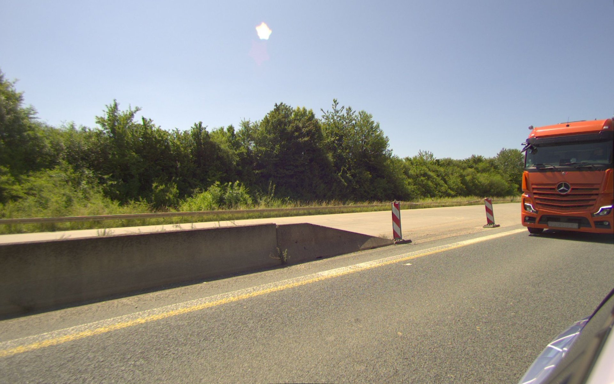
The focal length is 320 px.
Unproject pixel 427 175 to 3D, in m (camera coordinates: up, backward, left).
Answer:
(2.19, -56.36, -22.14)

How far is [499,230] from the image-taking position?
11941mm

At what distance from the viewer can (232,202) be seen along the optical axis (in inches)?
1148

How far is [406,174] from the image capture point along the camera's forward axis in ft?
164

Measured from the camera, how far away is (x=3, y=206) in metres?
19.6

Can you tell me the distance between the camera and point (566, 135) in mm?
10286

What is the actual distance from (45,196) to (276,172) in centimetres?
2067

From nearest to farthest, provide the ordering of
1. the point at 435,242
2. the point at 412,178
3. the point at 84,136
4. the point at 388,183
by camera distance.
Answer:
the point at 435,242 → the point at 84,136 → the point at 388,183 → the point at 412,178

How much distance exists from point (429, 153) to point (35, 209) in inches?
2845

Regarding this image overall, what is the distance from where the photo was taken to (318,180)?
39734mm

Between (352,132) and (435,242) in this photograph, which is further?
(352,132)

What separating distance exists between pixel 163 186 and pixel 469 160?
68372mm

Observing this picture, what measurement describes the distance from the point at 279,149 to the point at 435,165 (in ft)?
124

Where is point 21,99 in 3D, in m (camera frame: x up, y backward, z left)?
(6.54, -24.24, 21.45)

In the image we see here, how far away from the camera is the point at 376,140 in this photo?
4544 centimetres

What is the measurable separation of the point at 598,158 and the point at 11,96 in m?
34.2

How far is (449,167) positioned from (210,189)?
51.2 metres

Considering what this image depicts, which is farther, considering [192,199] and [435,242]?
[192,199]

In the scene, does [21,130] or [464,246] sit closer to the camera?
[464,246]

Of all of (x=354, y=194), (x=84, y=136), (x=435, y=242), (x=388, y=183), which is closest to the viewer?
(x=435, y=242)

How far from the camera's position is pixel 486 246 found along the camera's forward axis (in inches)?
336

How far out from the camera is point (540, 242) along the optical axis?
9.13 meters

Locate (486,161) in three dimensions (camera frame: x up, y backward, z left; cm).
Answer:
(583, -7273, -4203)
